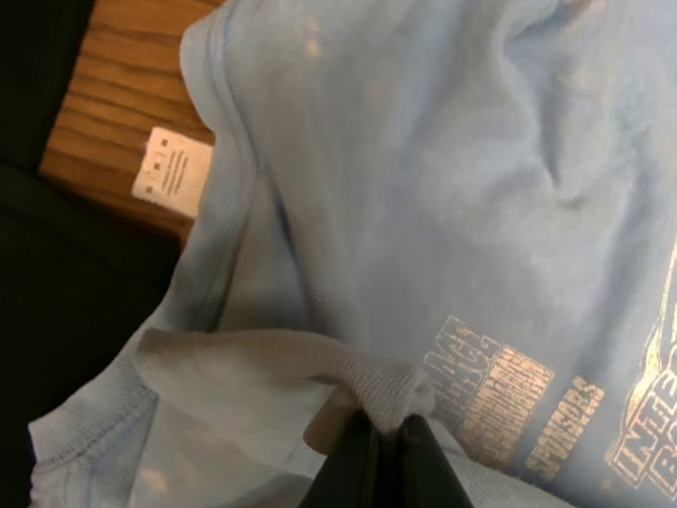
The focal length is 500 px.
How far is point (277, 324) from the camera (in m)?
0.19
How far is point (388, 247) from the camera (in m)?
0.18
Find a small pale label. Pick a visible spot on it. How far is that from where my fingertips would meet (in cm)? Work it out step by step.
Where the fingertips would meet: pixel (382, 436), depth ≈ 9.5 cm
Small pale label: pixel (168, 183), depth ≈ 17.8 cm
Ahead = object depth − fingertip depth = 17.8 − 9.5 = 8.3 cm
Right of the fingertips ≈ -7.7 cm
Down from the fingertips ≈ -6.1 cm
Straight-line distance = √(ahead² + right² + down²) = √(8.3² + (-7.7)² + (-6.1)²) = 12.9 cm
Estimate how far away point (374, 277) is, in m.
0.19
